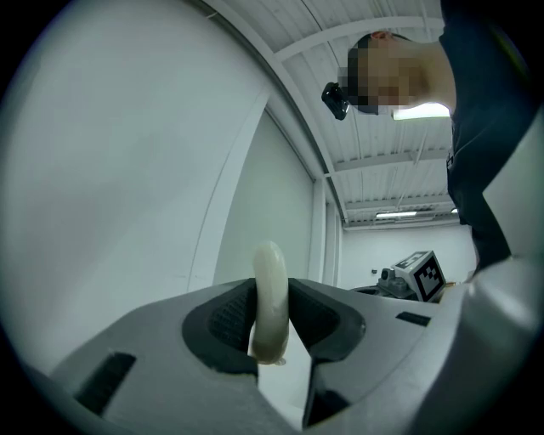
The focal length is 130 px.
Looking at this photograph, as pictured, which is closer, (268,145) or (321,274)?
(268,145)

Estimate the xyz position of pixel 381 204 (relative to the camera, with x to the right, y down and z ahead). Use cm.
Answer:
(316.6, -32.2, 308.3)

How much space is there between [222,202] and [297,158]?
1.570 m

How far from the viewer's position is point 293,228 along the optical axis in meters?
1.437

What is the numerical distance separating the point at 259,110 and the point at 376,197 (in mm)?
3753

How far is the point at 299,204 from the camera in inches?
64.98

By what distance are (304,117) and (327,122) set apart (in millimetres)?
466

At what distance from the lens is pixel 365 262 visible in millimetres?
4026

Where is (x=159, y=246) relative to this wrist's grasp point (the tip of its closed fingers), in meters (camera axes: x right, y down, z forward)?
(-0.344, 0.041, 0.195)

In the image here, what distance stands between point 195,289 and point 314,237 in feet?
6.083

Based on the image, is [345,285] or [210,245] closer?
[210,245]

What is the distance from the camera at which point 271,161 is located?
3.796 ft

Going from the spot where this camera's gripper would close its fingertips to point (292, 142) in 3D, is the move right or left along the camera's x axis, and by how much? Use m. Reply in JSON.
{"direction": "right", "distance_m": 0.271}

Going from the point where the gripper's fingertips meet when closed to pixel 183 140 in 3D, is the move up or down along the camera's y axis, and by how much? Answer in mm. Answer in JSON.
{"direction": "up", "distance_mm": 325}

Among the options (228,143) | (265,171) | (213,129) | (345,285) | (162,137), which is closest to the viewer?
(162,137)

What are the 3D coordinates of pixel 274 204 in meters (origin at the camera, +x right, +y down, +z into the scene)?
(0.015, -0.098, 1.133)

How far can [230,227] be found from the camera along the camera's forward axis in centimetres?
71.7

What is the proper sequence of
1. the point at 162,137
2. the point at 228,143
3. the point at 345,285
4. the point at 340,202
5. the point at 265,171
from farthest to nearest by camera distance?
the point at 345,285
the point at 340,202
the point at 265,171
the point at 228,143
the point at 162,137

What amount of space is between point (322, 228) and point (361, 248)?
3.653m

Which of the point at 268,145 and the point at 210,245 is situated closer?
the point at 210,245

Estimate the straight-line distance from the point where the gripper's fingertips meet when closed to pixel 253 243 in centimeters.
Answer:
78.4

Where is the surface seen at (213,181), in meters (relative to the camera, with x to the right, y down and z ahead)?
(-0.235, -0.137, 0.481)

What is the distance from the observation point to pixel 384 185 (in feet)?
8.131

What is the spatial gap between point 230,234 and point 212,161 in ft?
1.348

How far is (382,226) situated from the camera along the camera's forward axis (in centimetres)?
391.9

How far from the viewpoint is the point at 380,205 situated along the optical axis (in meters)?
3.097

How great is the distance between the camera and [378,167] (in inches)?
72.72
